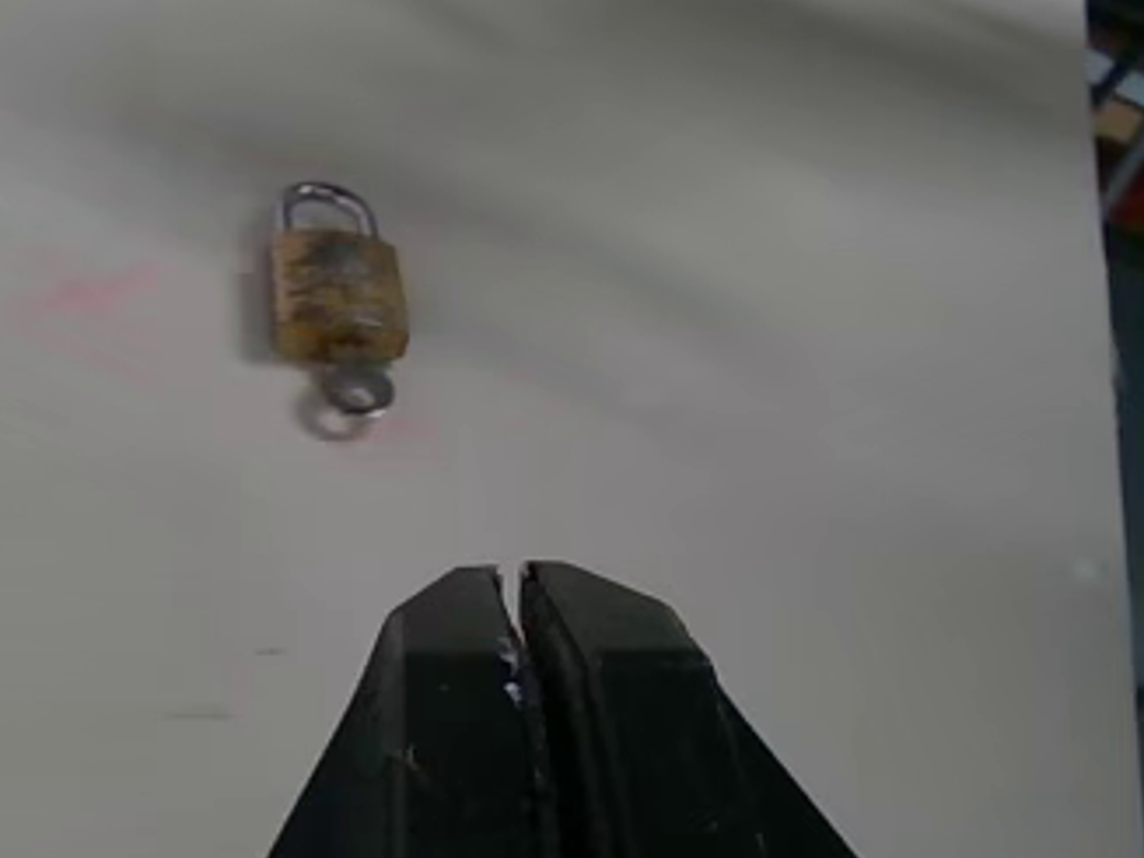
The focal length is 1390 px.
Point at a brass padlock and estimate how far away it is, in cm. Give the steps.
Location: (337, 288)
Opposite edges: (274, 276), (400, 276)
Size in pixels = 400 − 274 = 126 px
True size ≈ 2.2 cm
Distance = focal length × true size / size in pixels = 1390 × 2.2 / 126 = 24.3 cm
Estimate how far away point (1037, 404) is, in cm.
27.9
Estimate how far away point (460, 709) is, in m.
0.07
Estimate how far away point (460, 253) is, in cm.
26.5
